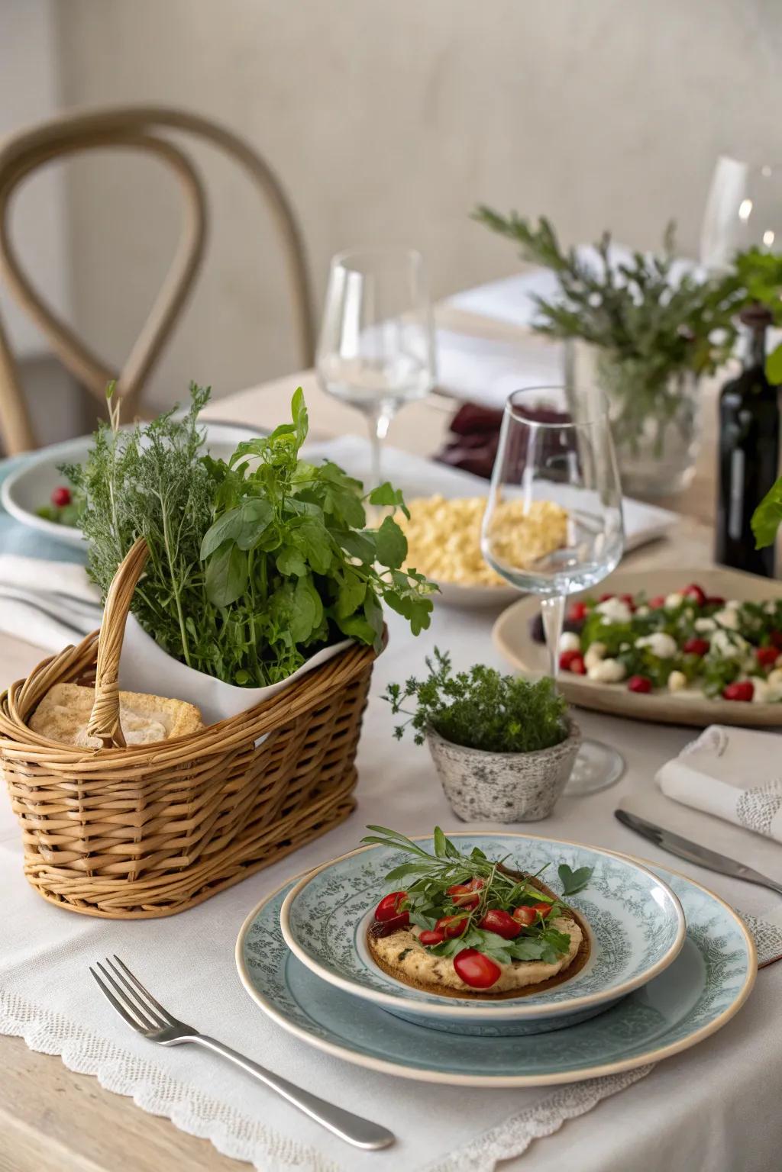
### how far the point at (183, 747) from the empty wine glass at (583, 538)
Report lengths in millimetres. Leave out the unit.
294

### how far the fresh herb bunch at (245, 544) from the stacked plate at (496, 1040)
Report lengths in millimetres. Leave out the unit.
296

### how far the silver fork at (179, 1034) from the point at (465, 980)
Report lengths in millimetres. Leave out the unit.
144

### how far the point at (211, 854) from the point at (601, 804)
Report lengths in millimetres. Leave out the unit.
250

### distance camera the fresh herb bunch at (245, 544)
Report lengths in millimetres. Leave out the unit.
1123

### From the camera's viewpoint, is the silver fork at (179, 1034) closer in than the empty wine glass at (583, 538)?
Yes.

